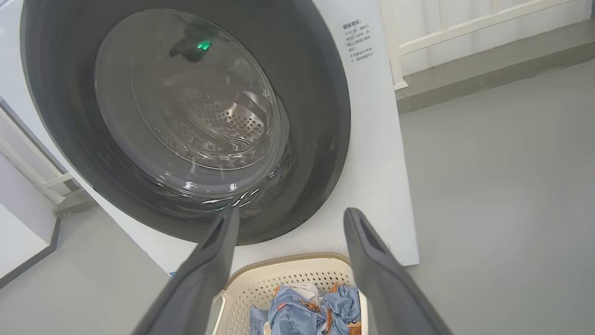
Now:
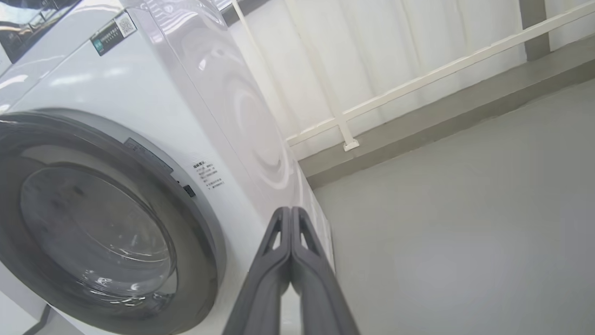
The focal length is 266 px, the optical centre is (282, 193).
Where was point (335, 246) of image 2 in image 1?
hidden
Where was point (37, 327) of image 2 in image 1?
[46, 252]
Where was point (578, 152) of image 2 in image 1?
out of view
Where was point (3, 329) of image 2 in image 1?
[9, 251]
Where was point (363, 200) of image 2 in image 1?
[415, 140]
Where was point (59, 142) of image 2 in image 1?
out of view
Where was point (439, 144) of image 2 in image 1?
[496, 91]
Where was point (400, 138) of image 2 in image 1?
[455, 80]
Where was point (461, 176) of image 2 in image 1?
[527, 121]
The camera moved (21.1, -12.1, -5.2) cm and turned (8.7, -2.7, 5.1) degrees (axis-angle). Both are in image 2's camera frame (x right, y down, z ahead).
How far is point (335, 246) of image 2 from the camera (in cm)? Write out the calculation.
Same point in image 1: hidden, so can't triangulate
Depth ≈ 88.4 cm
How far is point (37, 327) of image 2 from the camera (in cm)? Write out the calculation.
Same point in image 1: (46, 252)
Lens distortion: too large to triangulate
Depth ≈ 140.5 cm
